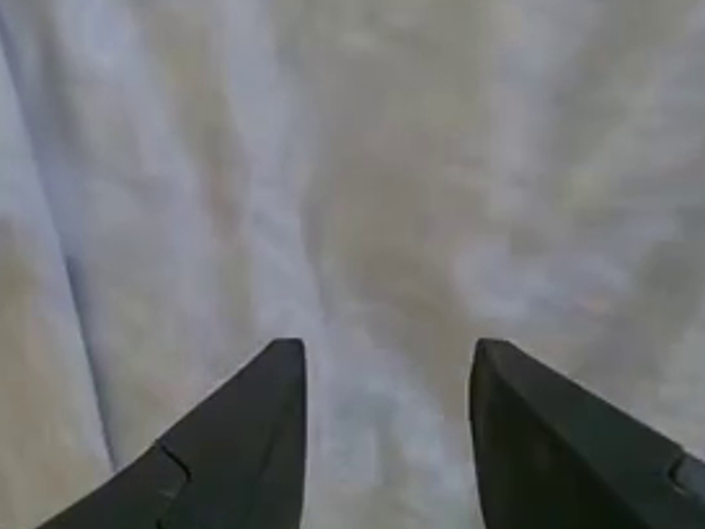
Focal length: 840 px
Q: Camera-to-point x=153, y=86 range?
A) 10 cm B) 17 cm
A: B) 17 cm
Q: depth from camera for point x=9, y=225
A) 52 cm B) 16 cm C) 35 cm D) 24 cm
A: B) 16 cm
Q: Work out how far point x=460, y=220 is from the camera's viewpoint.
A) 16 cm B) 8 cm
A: A) 16 cm
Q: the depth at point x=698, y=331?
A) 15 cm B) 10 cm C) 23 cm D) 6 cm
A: A) 15 cm
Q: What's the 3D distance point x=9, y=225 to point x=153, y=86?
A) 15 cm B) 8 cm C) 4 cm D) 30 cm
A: C) 4 cm
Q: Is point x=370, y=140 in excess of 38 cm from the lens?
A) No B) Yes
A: A) No
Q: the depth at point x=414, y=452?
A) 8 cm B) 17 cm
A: B) 17 cm
